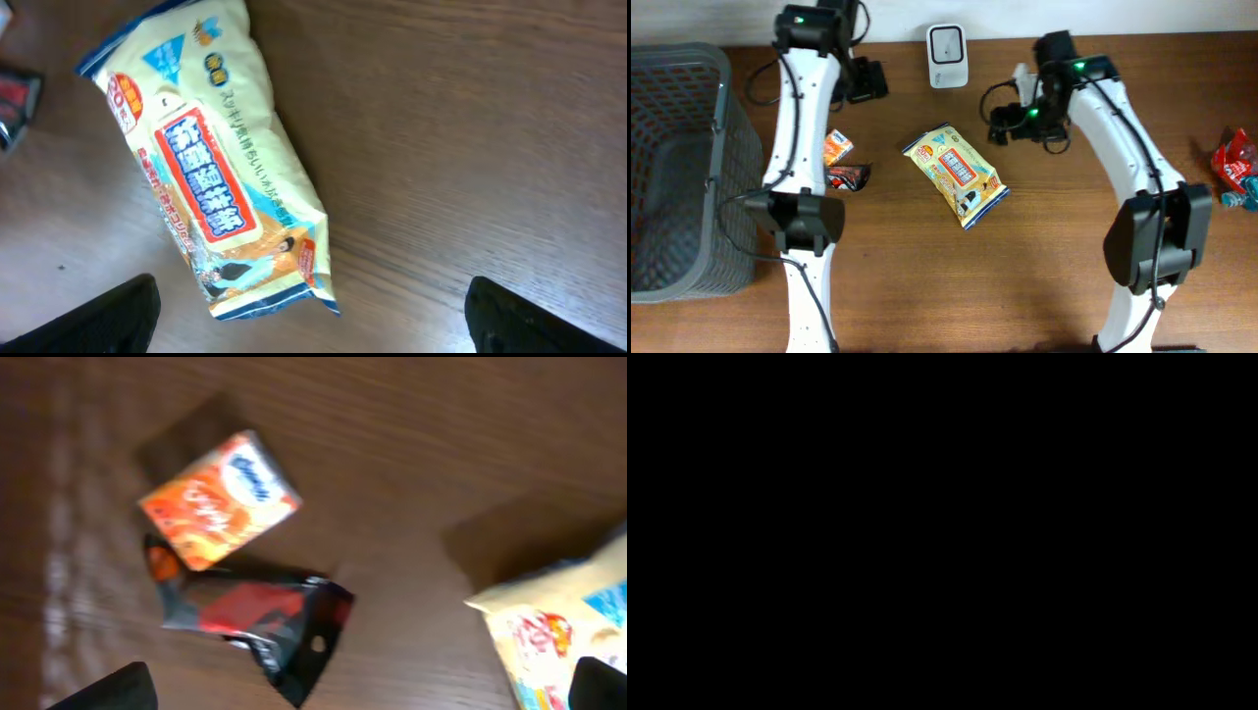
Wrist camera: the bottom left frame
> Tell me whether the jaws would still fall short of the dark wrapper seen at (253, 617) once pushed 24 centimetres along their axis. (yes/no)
no
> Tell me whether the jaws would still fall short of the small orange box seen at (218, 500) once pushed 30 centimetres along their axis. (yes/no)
no
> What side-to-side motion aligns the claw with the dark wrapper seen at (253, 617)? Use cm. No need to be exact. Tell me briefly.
Best guess: 7 centimetres left.
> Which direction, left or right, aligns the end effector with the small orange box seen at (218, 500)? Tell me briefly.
The small orange box seen at (218, 500)? left.
